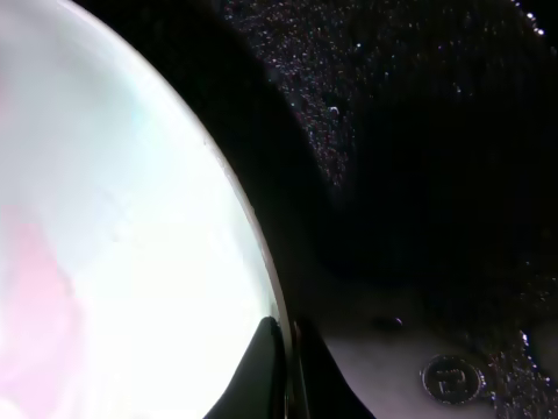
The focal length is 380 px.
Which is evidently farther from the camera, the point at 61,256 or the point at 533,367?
the point at 61,256

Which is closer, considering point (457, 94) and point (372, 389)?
point (457, 94)

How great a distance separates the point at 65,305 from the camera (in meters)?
0.114

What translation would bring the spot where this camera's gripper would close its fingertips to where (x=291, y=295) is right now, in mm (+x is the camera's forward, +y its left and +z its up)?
(3, -4, 12)

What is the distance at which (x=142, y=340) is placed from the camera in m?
0.111

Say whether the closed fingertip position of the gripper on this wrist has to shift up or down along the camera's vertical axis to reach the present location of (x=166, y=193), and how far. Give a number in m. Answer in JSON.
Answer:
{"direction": "up", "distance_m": 0.039}

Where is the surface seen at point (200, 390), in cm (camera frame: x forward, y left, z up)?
(11.3, 2.4, -5.4)

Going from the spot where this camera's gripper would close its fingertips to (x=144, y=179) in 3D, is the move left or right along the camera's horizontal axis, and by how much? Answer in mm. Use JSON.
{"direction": "left", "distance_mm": 35}

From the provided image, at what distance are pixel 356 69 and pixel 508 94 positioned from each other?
3.3 cm

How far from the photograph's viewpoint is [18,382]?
12.7cm

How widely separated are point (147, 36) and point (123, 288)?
0.223ft

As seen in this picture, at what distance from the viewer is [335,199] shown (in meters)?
0.093

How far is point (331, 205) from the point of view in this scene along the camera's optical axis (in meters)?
0.094

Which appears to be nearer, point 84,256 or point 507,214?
point 507,214

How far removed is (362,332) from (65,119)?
9.7 cm

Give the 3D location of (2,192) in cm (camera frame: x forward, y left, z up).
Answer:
(11.1, 8.2, 0.5)

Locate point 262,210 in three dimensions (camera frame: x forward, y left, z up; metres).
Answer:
(0.094, 0.004, 0.000)

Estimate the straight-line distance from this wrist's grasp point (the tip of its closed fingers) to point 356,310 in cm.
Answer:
2.3

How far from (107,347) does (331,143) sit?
9.0 centimetres

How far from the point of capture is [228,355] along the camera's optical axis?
107 mm

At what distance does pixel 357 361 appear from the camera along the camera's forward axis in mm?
101

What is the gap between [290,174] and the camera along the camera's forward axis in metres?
0.093

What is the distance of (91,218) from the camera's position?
0.346 feet

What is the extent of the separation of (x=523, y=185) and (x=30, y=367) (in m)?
0.154
